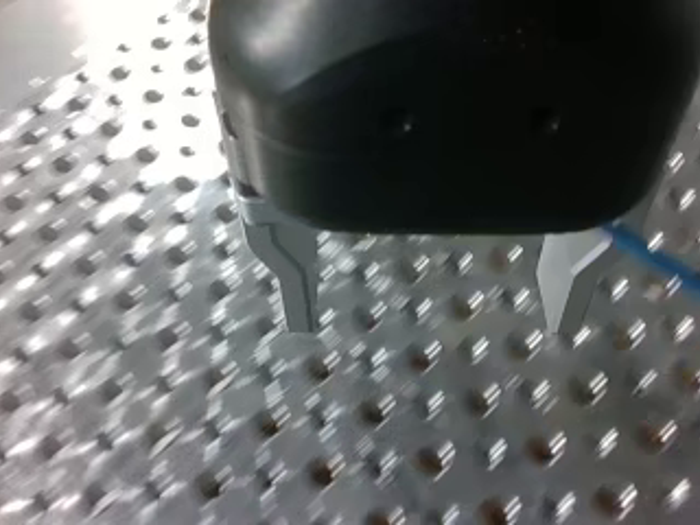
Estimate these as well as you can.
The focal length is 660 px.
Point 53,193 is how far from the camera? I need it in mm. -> 230 mm
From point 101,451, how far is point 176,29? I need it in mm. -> 169 mm
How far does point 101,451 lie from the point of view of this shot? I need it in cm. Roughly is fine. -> 18 cm
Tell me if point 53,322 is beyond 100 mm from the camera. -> Yes
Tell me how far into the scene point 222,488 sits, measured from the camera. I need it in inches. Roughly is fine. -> 7 in
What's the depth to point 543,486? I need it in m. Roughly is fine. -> 0.16 m
